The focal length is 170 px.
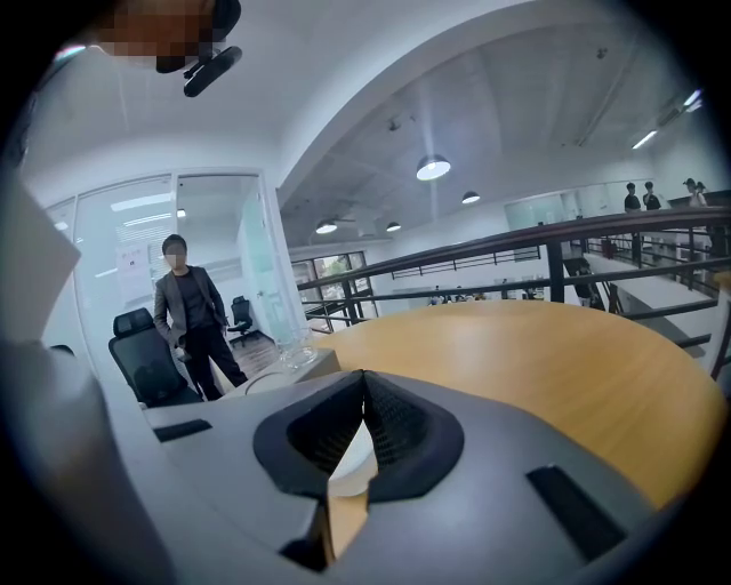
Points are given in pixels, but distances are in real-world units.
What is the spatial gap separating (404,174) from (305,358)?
477.0 centimetres

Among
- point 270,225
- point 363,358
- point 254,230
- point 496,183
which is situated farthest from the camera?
point 496,183

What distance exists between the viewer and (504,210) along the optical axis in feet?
13.47

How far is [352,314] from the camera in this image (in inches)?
56.14

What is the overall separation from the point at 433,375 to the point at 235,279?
15.016ft

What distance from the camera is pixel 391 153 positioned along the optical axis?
2.99 meters

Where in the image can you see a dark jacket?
[189, 315]

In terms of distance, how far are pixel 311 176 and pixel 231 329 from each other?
3.78 m

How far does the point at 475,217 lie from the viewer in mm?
4707

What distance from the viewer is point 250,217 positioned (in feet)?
6.02

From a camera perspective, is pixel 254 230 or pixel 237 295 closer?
pixel 254 230

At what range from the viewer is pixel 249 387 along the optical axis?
256mm

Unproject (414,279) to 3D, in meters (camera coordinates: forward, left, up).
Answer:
(6.636, -1.838, 0.395)

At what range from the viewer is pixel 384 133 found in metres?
2.38

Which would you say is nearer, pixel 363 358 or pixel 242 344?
pixel 363 358

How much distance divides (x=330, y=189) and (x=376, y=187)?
126.2 centimetres

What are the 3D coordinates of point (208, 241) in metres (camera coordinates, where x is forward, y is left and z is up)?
(2.897, 3.451, 1.039)

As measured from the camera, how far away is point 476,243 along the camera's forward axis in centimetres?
69.5
